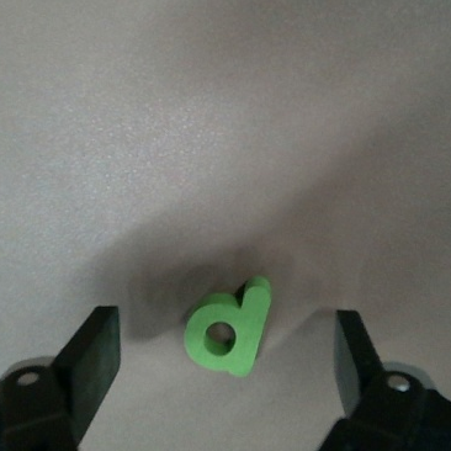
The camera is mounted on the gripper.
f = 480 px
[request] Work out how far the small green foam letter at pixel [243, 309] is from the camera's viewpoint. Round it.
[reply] Approximately 15 centimetres.
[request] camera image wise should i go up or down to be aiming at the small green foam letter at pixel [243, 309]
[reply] Up in the wrist-cam view.
